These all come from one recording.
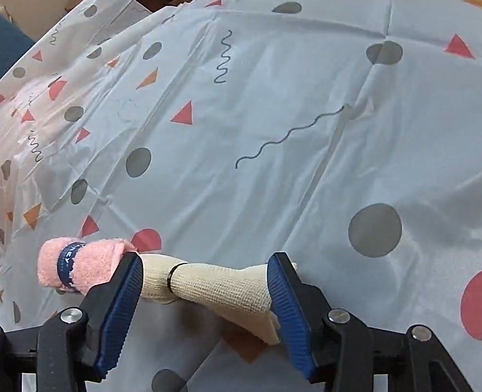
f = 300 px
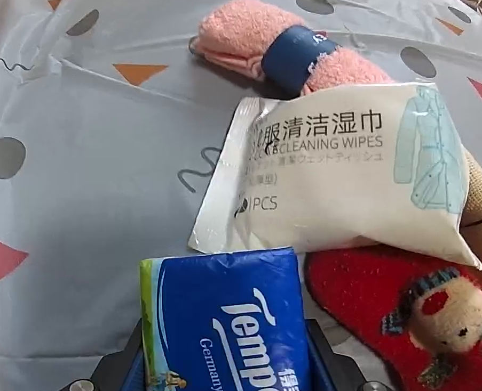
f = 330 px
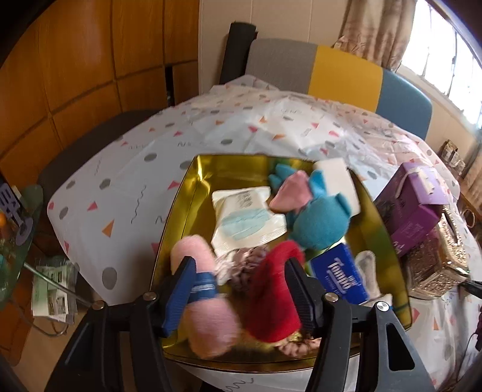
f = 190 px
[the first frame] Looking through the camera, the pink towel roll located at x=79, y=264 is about 20.3 cm away.
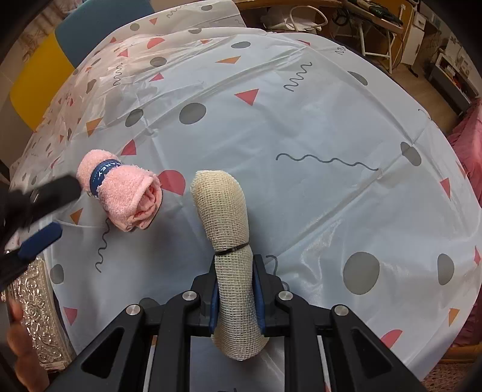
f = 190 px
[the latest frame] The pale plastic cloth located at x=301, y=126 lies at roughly 14.8 cm from the camera.
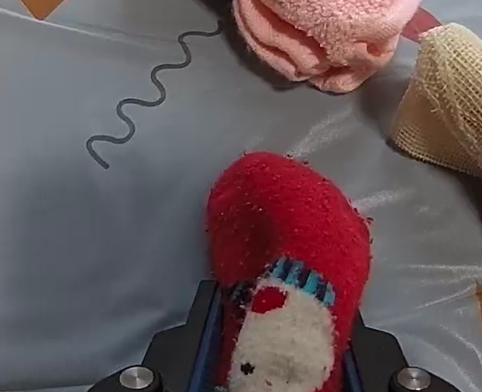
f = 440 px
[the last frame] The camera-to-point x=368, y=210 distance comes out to 13.2 cm.
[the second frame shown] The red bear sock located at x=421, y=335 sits 10.1 cm from the camera.
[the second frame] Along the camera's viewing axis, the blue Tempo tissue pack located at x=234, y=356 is 8.8 cm out.
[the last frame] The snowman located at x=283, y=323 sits 8.5 cm from the camera.
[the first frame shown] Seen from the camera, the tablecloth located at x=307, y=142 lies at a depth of 19.5 cm.
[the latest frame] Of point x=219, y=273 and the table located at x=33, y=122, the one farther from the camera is the table located at x=33, y=122.
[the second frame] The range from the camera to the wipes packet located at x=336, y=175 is 10.8 cm.
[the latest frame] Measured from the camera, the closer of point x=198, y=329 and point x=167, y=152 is point x=198, y=329.
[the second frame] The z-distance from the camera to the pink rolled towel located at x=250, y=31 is 15.9 cm.
